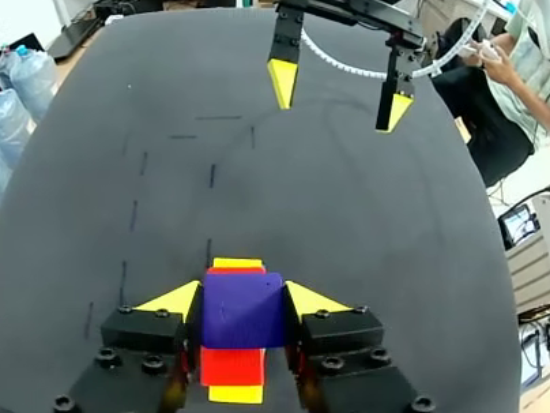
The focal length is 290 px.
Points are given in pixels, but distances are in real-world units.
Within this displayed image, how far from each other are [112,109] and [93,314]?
28.6 cm

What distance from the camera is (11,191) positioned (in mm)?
267

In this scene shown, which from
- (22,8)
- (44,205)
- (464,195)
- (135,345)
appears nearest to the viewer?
(135,345)

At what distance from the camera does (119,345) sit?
0.215ft

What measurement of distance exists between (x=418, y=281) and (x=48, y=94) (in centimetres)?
176.5

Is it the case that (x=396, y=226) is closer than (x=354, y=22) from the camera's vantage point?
No

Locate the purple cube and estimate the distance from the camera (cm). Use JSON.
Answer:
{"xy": [241, 310], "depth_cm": 10.3}

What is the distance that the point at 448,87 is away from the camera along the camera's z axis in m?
0.850

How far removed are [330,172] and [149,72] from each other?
32.6 cm

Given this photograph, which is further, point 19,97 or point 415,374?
point 19,97

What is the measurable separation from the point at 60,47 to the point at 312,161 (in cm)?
252.0

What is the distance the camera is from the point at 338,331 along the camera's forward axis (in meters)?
0.074

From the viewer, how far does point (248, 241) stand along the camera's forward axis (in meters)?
0.280

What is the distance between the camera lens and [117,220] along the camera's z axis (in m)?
0.274

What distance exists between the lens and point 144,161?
12.30 inches

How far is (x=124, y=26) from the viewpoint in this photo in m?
0.479

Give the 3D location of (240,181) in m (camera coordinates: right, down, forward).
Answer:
(-0.038, -0.027, 0.312)

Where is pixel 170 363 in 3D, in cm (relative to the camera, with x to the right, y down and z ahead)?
(-2.6, 4.2, 6.4)
